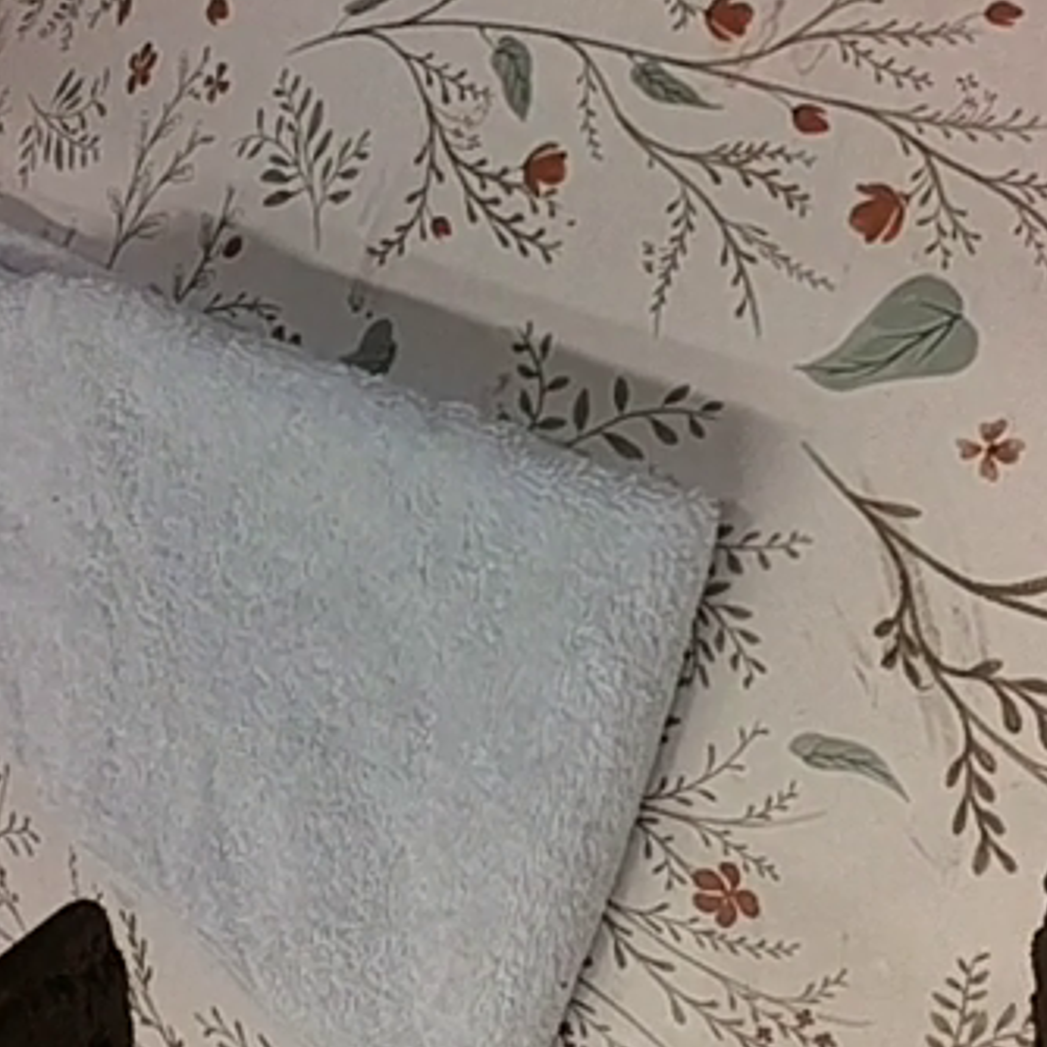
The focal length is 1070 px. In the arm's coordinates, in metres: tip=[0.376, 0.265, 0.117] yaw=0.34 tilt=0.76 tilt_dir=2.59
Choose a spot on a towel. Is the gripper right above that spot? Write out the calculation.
Towel: at (324, 644)
Spot straight below the gripper: (888, 758)
Error right in the picture ≈ -0.126 m
Error up in the picture ≈ 0.020 m
Picture right, in the arm's axes = (cos(yaw), sin(yaw)) = (cos(0.34), sin(0.34)) = (0.943, 0.333)
Picture up, in the arm's axes = (-sin(yaw), cos(yaw)) = (-0.333, 0.943)
Move = error right × picture right + error up × picture up = -0.126 × (0.943, 0.333) + 0.020 × (-0.333, 0.943) = (-0.125, -0.023) m
Target = tip + move = (0.376, 0.265) + (-0.125, -0.023) = (0.251, 0.242) m
Distance to move = √((-0.125)² + (-0.023)²) = 0.127 m
Lined up (within 0.02 m)? 0.127 ≥ 0.02, so no
